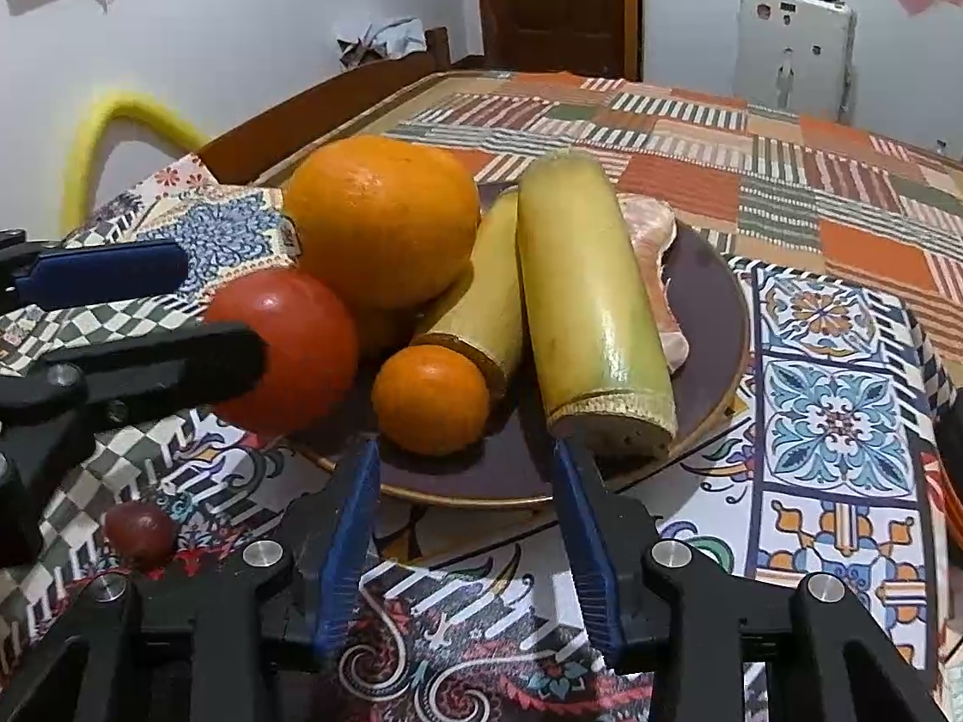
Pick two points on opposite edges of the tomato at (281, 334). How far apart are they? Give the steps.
Real span ~ 4.5 cm
Endpoints: (274, 268), (293, 430)
Apparent span = sqrt((293 - 274)**2 + (430 - 268)**2) = 163 px
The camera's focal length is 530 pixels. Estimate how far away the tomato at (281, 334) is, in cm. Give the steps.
Depth = focal length * real span / apparent span = 530 * 4.5 / 163 = 14.6 cm
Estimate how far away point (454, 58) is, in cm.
261.4
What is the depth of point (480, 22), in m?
2.535
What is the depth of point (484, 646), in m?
0.123
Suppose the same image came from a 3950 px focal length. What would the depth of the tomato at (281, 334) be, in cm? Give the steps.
Depth = focal length * real span / apparent span = 3950 * 4.5 / 163 = 109.0 cm
